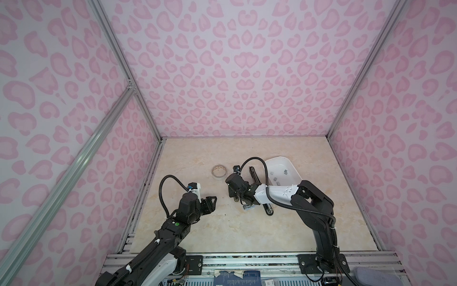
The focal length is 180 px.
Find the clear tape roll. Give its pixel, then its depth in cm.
(218, 171), 105.6 cm
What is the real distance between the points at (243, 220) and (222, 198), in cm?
15.6
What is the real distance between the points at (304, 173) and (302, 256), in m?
0.439
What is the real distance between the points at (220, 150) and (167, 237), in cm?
67.4
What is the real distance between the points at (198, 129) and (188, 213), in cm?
68.9
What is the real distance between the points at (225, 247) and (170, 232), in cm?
32.1
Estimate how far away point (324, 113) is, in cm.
113.0
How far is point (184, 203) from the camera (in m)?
0.636
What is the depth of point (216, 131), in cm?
123.6
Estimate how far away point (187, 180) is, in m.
1.033
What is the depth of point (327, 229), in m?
0.522
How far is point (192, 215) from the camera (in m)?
0.687
